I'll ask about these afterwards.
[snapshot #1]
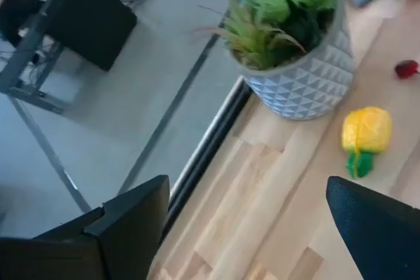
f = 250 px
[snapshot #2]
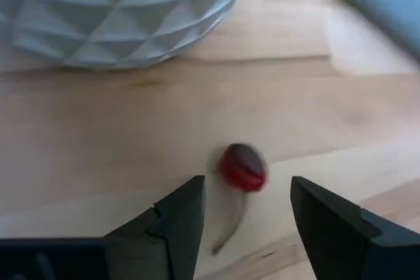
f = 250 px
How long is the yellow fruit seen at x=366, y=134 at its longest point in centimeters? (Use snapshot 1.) Looks like 7.6 centimeters.
